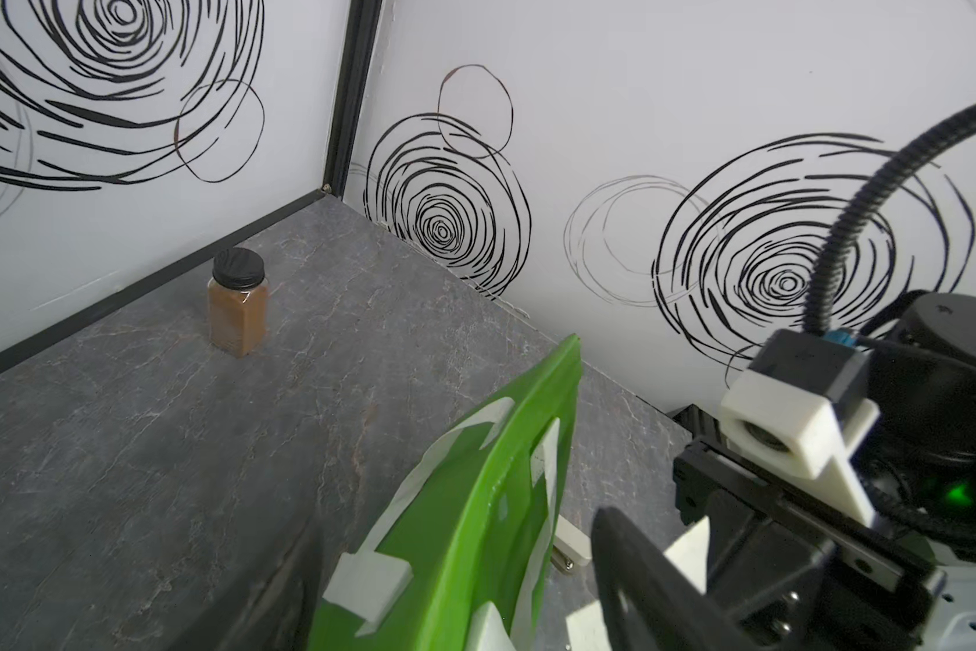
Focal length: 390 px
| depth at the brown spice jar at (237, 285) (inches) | 14.2 |
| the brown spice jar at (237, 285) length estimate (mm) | 112 |
